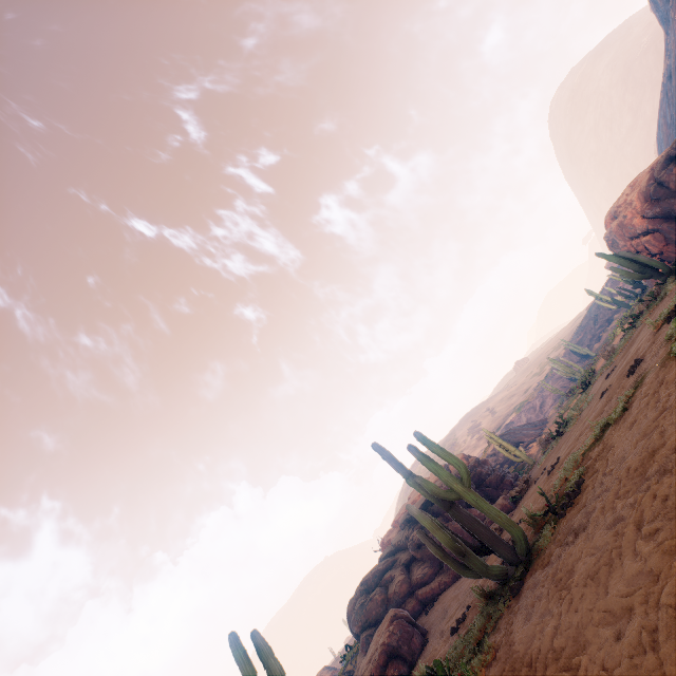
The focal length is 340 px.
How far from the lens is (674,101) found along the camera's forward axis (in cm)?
4625

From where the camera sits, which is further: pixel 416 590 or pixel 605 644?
pixel 416 590

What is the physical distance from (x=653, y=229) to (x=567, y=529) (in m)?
24.7

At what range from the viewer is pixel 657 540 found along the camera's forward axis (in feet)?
9.04

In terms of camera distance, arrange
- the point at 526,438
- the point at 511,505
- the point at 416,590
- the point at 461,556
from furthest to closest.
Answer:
the point at 526,438
the point at 416,590
the point at 511,505
the point at 461,556

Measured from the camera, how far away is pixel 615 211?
2367 centimetres

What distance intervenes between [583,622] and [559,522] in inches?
148

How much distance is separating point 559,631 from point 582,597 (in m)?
0.40

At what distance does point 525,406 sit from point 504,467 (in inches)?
1263

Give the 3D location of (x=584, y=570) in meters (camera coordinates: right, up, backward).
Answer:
(2.74, -2.59, -3.76)

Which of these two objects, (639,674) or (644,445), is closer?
(639,674)

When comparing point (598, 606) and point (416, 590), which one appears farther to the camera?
point (416, 590)

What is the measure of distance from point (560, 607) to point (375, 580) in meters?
18.3

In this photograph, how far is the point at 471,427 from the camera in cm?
7412

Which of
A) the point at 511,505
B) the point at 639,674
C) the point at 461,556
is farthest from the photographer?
the point at 511,505

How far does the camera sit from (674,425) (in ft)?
13.3

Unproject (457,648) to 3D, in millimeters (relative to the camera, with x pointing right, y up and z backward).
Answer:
(2411, -6234, -6797)

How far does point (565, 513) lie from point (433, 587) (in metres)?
12.2

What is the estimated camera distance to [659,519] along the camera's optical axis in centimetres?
296

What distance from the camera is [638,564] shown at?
2795mm

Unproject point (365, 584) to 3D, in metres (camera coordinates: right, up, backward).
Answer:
(1.56, -13.76, -18.86)

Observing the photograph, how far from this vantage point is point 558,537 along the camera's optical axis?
18.5ft

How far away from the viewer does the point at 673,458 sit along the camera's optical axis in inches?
136
